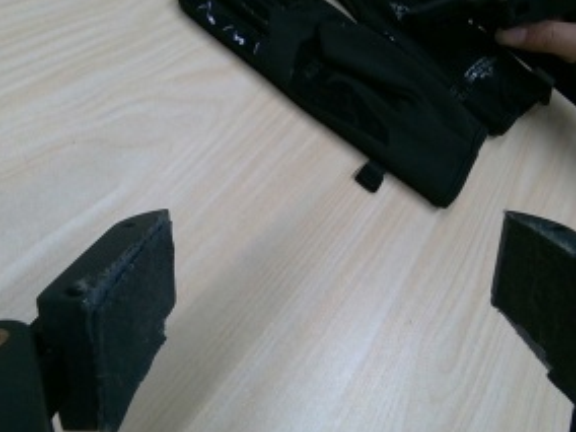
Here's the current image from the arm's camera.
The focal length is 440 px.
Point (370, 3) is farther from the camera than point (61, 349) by 23.5 cm.
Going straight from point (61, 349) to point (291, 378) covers 11.7 cm.
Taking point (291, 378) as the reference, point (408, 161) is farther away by 6.9 cm.
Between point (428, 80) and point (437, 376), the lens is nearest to point (437, 376).
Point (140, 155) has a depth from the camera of 19.3 cm.
